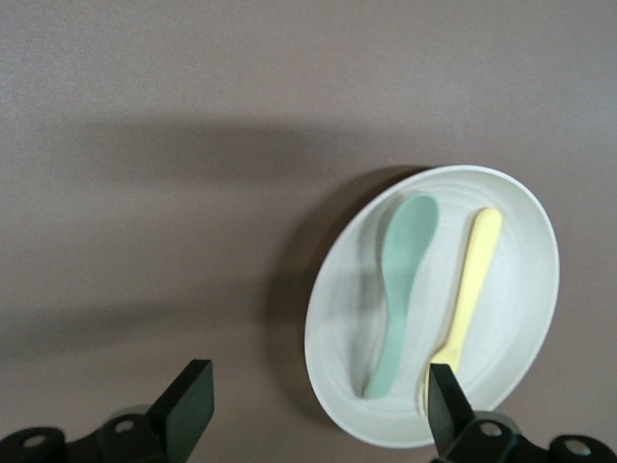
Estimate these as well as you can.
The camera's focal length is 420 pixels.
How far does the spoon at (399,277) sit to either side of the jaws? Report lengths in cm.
right: 4.4
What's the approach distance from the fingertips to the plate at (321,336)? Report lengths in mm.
98
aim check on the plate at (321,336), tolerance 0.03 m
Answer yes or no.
Yes.
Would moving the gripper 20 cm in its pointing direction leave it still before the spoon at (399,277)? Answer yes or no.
No.
